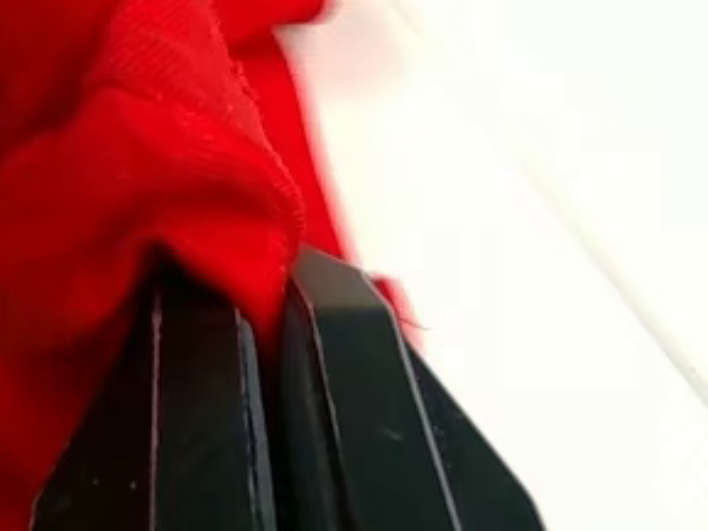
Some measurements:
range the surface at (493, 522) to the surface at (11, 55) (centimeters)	5
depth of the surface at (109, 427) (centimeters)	6
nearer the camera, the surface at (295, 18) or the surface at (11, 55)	surface at (11, 55)
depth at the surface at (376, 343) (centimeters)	7
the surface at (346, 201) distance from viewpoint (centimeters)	20
